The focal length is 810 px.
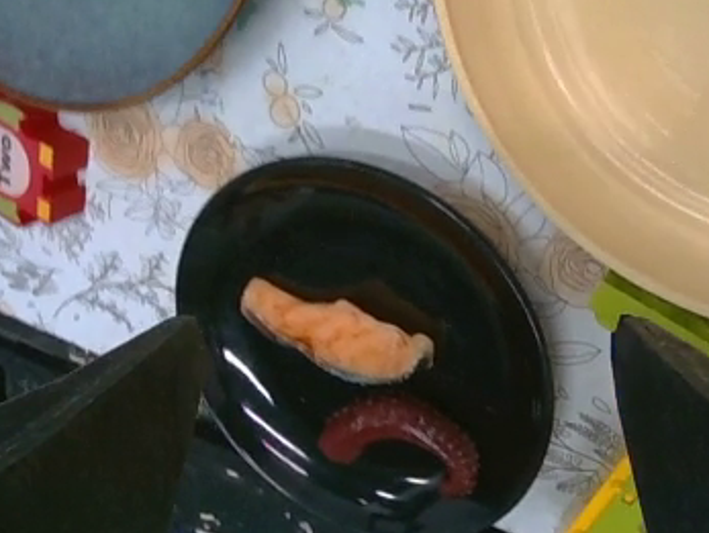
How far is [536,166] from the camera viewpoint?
21.4 centimetres

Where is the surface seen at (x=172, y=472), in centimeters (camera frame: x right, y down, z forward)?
(-2.9, 3.3, 13.4)

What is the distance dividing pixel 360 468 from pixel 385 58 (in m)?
0.151

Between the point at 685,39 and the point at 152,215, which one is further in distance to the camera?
the point at 152,215

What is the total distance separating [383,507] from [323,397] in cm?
4.7

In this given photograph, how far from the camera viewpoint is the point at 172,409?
0.133 meters

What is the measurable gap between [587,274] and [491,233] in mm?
33

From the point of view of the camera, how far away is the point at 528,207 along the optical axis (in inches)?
9.71

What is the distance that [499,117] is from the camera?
21.3 centimetres

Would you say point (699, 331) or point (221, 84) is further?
point (221, 84)

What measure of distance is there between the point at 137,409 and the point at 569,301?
0.167m

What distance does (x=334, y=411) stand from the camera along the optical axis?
12.24 inches

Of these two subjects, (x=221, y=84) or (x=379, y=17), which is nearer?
(x=379, y=17)

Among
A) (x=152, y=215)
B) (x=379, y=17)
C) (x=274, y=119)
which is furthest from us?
(x=152, y=215)

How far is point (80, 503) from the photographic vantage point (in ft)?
0.325

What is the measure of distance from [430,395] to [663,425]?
6.65 inches

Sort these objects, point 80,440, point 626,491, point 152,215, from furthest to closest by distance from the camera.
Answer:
point 152,215, point 626,491, point 80,440

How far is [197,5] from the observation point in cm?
25.6

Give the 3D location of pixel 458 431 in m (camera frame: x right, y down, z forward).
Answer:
(0.036, 0.057, 0.279)

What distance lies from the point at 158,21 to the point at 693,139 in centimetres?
17.5

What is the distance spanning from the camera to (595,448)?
0.876ft

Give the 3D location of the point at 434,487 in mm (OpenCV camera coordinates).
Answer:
(29, 79, 290)

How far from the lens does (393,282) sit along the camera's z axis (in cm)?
27.8
